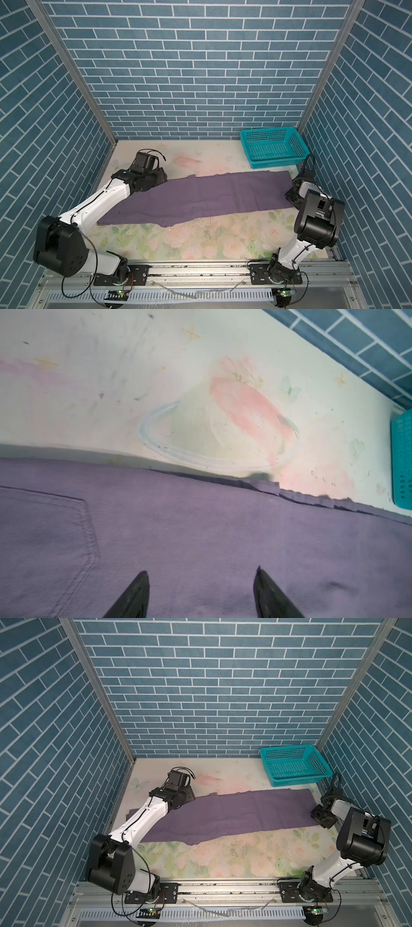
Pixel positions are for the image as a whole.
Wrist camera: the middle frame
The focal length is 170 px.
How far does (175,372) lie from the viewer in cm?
25.5

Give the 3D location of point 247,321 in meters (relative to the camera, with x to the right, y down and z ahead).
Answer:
(0.073, -0.237, 0.317)

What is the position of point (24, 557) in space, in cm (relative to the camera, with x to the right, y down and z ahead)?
(-18.5, 8.9, 16.9)

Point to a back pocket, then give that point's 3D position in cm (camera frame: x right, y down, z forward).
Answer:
(27, 528), at (-18.5, 6.2, 17.3)

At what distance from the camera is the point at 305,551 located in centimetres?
28.9

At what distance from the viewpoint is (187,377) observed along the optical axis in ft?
0.853

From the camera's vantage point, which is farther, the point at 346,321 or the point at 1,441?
the point at 346,321

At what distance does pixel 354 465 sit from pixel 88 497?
47.6cm

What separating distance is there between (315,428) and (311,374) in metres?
0.105

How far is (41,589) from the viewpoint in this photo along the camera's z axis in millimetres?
170

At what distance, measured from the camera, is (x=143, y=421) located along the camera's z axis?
0.229m

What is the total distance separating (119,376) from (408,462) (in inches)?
22.82

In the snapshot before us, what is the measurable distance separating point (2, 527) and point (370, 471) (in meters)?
0.602

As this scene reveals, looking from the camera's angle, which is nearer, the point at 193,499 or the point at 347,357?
the point at 193,499

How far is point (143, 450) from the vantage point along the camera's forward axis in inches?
8.84

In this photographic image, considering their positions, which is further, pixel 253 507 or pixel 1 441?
pixel 253 507

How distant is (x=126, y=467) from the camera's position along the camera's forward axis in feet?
0.703

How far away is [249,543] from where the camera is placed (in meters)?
0.256
